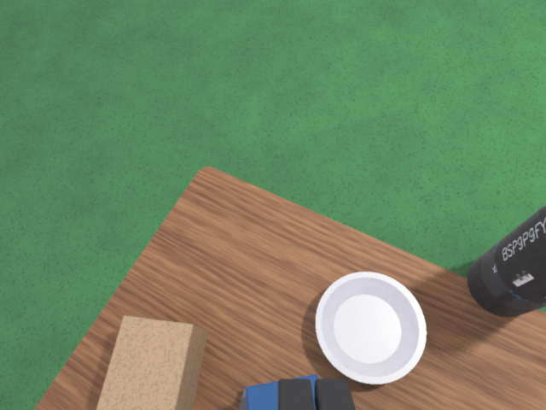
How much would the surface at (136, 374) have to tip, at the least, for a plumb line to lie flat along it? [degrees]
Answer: 90
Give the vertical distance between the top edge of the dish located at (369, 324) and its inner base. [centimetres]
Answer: 1.9
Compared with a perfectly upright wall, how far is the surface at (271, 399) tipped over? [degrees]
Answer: 90
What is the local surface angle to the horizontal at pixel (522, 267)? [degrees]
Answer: 90
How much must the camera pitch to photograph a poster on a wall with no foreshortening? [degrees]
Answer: 64
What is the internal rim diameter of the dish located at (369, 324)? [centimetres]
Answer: 7.6
